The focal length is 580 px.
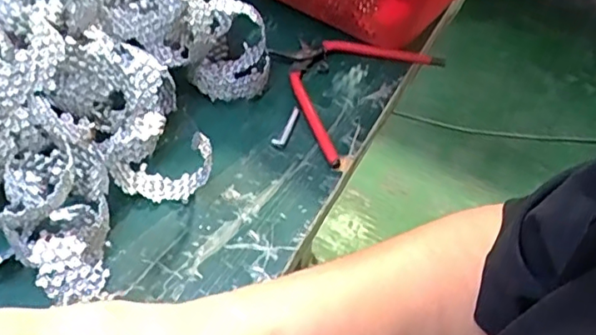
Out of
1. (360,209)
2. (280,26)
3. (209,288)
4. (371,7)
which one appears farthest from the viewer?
(360,209)

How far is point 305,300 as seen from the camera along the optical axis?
0.271 metres

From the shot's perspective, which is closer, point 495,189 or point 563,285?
point 563,285

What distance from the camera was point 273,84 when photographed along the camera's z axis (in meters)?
0.471

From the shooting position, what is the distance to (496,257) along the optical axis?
295 millimetres

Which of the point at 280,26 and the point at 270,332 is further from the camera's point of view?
the point at 280,26

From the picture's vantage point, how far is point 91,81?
1.223 ft

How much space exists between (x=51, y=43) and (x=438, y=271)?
249 millimetres

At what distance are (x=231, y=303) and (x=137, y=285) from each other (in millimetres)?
113

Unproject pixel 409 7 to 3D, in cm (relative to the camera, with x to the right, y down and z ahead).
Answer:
(8.7, -12.4, 44.6)

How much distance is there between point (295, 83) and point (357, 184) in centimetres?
84.8

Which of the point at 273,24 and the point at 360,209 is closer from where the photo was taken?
the point at 273,24

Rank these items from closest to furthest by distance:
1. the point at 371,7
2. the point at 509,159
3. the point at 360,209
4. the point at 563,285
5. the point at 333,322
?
the point at 563,285 → the point at 333,322 → the point at 371,7 → the point at 360,209 → the point at 509,159

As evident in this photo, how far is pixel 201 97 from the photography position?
1.471ft

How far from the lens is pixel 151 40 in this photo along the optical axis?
1.324 ft

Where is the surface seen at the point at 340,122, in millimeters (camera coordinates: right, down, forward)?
(32, -34, 443)

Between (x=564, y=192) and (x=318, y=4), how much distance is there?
0.302m

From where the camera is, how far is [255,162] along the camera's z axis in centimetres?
41.6

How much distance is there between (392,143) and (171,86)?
96.2 centimetres

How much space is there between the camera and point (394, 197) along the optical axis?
132.6 cm

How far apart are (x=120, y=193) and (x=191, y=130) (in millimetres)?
80

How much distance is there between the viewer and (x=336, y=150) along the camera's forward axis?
425 millimetres

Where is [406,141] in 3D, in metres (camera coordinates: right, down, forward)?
(0.272, -0.066, 1.441)
